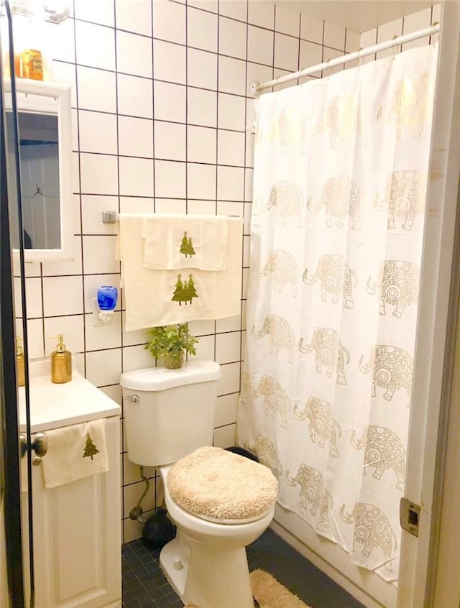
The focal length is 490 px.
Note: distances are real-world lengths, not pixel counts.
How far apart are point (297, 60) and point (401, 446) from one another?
178cm

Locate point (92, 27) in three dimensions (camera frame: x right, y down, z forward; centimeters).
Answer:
(-50, -101, 178)

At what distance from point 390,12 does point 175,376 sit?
1861 mm

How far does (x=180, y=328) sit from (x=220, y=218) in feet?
1.65

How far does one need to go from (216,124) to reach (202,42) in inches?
12.8

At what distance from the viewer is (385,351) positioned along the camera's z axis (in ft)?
5.38

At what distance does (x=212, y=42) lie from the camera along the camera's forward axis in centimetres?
206

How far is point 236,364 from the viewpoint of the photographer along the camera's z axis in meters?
2.39

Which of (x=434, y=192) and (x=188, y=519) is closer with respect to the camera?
(x=434, y=192)

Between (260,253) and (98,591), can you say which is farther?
(260,253)

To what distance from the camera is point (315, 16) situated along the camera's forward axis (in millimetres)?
2277

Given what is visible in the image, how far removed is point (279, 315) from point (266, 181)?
0.60 metres

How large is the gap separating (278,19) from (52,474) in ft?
6.85

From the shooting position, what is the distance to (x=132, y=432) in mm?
1974

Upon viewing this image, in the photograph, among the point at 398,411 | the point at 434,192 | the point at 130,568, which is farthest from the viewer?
the point at 130,568

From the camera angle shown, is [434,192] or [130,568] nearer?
[434,192]

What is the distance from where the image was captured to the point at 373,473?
1718mm

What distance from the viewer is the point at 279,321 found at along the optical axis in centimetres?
214

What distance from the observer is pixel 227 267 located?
2.18 m

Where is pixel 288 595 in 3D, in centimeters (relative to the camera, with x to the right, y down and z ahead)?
(22, 110, 185)

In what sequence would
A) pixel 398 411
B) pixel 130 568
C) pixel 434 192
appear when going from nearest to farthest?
pixel 434 192 < pixel 398 411 < pixel 130 568

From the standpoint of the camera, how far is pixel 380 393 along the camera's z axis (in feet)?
5.47

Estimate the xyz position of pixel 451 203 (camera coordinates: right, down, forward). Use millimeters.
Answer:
(281, -128, 622)
